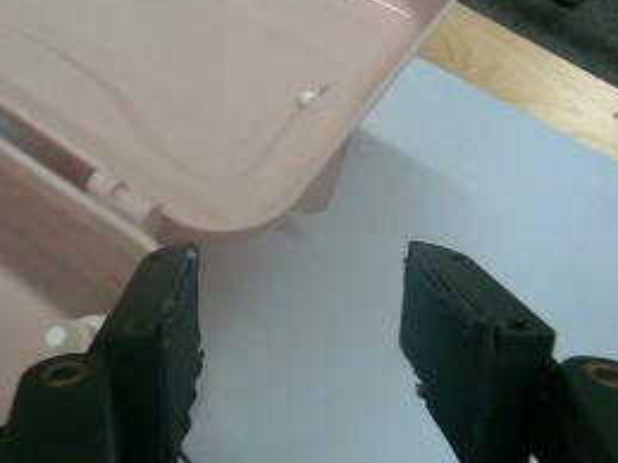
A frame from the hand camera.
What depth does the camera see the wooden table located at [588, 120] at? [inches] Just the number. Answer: 13.5
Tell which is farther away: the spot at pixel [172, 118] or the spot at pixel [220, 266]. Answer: spot at pixel [220, 266]
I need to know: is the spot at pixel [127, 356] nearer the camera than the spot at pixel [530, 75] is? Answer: Yep
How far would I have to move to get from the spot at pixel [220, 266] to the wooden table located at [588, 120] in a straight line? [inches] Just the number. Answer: 9.8
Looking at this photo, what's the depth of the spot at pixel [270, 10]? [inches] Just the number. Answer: 8.5
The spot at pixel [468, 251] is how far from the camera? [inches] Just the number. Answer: 10.9
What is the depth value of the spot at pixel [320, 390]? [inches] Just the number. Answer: 9.5
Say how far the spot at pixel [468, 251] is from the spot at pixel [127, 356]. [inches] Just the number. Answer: 9.2
